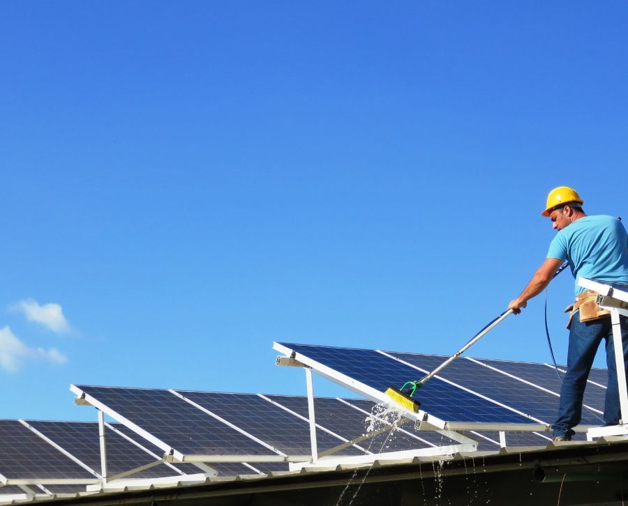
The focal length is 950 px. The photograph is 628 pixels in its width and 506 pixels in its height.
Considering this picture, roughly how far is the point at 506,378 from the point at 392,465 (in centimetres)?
475

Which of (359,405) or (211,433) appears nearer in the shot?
(211,433)

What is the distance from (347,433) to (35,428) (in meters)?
5.76

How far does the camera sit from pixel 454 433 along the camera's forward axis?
8.62 metres

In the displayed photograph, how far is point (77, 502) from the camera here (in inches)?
408

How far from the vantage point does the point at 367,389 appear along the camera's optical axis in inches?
364

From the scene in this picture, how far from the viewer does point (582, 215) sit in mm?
8273

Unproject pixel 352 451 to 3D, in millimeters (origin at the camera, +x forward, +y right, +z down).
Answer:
(14289, 580, 2972)

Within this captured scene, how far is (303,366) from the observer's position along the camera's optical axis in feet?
33.8

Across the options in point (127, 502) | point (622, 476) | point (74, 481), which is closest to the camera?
point (622, 476)

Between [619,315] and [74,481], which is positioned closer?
[619,315]

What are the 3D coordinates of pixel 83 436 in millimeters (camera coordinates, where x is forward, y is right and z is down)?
(17094, -4131, 3293)

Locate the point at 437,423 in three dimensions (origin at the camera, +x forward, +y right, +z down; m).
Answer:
(8.55, 1.11, 1.53)

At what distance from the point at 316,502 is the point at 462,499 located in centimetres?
144

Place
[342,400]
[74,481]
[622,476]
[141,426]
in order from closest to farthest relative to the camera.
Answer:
[622,476] < [141,426] < [74,481] < [342,400]

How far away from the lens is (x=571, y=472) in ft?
22.7

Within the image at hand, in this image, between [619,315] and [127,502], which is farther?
[127,502]

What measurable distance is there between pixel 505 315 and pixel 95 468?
9.15 meters

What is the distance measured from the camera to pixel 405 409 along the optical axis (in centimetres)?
901

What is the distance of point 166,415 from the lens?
13.1 metres

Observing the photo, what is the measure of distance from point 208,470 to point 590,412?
16.6 feet

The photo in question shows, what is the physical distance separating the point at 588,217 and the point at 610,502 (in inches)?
91.5

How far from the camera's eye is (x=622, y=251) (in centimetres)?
800
